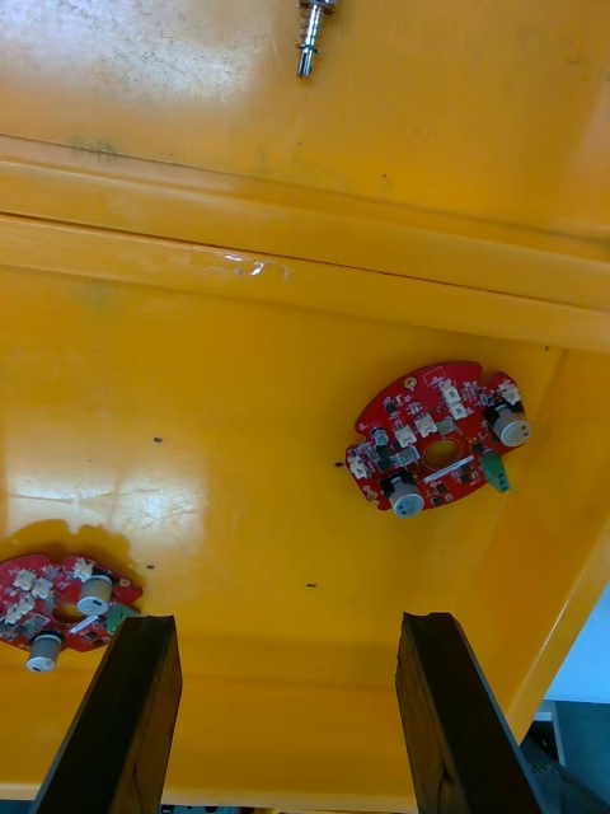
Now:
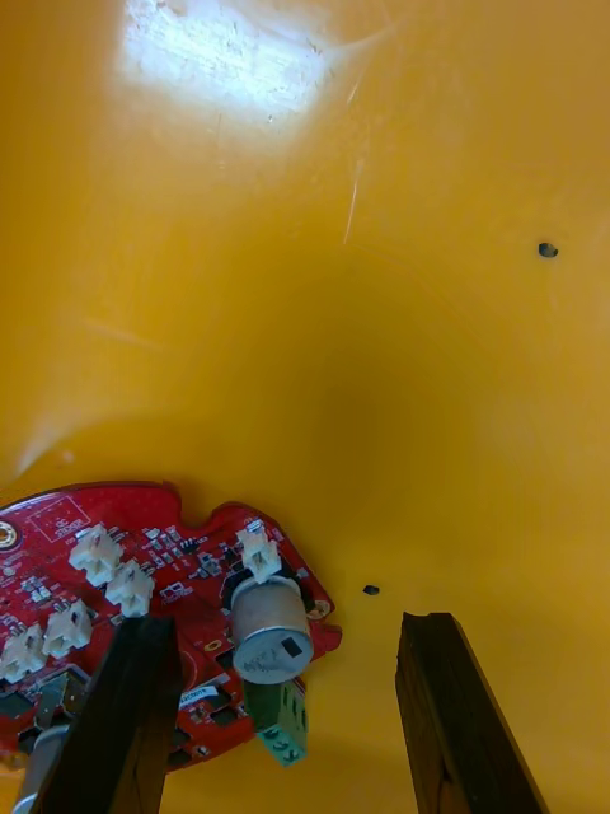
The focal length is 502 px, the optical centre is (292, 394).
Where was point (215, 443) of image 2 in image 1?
[63, 527]
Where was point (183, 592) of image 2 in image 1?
[64, 584]
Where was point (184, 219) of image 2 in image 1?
[22, 459]
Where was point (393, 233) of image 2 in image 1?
[97, 448]
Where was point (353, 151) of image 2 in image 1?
[72, 427]
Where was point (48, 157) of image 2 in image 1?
out of view
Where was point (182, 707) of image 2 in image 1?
[85, 627]
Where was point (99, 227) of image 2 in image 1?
out of view
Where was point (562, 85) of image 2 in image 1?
[136, 393]
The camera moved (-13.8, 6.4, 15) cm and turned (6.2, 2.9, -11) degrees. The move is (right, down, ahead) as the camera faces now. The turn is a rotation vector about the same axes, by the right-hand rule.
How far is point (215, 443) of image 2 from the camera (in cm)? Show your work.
In image 1: (63, 527)
Lens distortion: small
Without the rotation = (63, 527) rotated by (-6.2, -2.9, 11) degrees = (-4, 539)
Disparity in x = -4 − 215 = -219 px
Pixels from centre = -4 − 292 = -296 px
Depth = (focal length × move right − pixels from centre × move ahead) / disparity = (502 × (-13.8) − (-296) × 15) / (-219) = (-6927.6 − (-4440)) / (-219) = -2487.6 / (-219) = 11.4 cm
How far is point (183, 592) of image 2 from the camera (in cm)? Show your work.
In image 1: (64, 584)
Lens distortion: small
Without the rotation = (64, 584) rotated by (-6.2, -2.9, 11) degrees = (-19, 601)
Disparity in x = -19 − 183 = -202 px
Pixels from centre = -19 − 292 = -311 px
Depth = (focal length × move right − pixels from centre × move ahead) / disparity = (502 × (-13.8) − (-311) × 15) / (-202) = (-6927.6 − (-4665)) / (-202) = -2262.6 / (-202) = 11.2 cm
